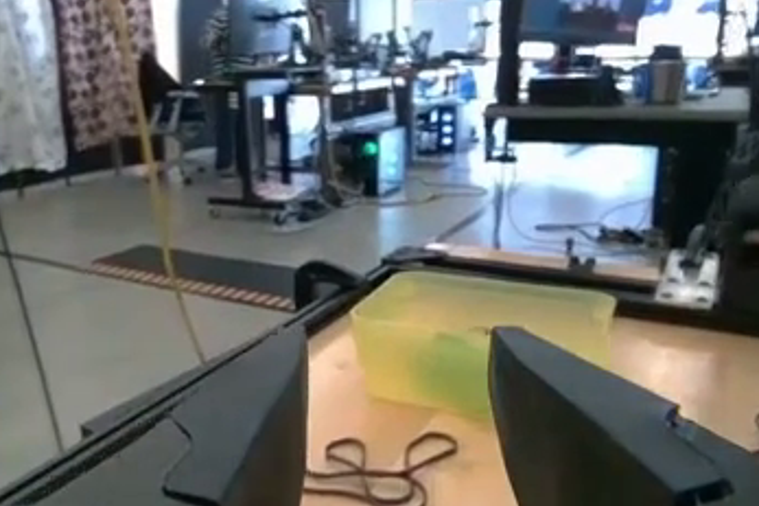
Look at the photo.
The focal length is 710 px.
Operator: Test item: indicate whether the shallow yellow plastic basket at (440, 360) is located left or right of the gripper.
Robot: right
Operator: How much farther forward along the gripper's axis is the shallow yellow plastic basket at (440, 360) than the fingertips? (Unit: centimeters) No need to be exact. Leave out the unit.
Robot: 36
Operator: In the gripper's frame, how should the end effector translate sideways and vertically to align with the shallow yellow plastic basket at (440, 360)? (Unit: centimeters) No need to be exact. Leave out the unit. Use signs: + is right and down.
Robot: (6, 20)
